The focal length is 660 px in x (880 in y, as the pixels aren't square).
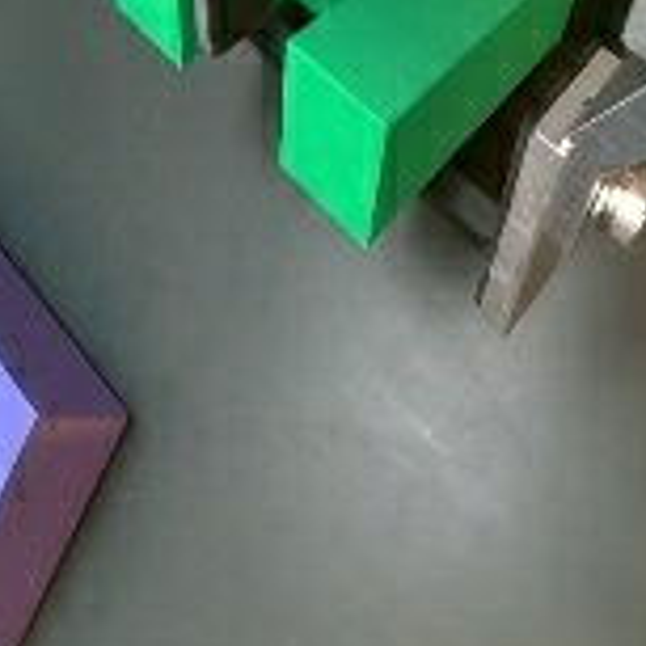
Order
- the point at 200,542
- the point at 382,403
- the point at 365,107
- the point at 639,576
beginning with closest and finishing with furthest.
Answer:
the point at 365,107
the point at 639,576
the point at 382,403
the point at 200,542

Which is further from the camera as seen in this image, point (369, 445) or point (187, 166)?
point (187, 166)

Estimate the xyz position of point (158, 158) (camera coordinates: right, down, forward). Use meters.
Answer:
(-0.069, -0.052, 0.274)

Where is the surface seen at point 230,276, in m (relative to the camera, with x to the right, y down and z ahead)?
(-0.036, -0.014, 0.258)

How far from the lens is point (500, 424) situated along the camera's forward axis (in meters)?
0.219

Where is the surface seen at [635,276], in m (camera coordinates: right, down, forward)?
(0.098, -0.011, 0.207)

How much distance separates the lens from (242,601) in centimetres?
24.6

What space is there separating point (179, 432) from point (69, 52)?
143 mm

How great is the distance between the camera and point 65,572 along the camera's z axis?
0.274 m

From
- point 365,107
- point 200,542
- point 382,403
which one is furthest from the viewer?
point 200,542

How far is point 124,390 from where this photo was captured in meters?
0.271

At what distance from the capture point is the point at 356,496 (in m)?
0.234

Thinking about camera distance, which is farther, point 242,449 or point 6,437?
point 242,449

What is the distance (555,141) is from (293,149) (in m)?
0.077

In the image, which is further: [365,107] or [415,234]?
[415,234]

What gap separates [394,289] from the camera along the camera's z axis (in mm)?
235

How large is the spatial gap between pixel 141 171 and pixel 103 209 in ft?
0.072

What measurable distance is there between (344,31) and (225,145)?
118 mm

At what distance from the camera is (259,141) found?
258 millimetres

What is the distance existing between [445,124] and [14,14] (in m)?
0.243

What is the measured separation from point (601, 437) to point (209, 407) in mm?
140

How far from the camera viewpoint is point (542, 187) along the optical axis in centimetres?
11.0

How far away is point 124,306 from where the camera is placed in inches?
10.80
